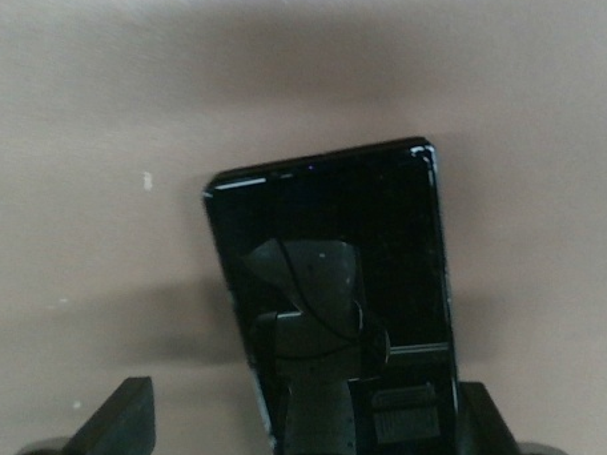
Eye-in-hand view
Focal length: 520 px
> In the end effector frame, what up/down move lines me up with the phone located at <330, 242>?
Up 4.8 cm.
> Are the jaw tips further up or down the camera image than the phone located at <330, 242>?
Down.
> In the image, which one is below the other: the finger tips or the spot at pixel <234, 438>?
The spot at pixel <234, 438>.
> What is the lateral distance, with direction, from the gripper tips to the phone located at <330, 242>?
Right 0.7 cm.
